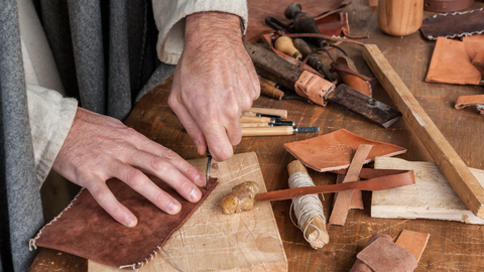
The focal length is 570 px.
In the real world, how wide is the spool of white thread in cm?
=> I'd say 3.9 cm.
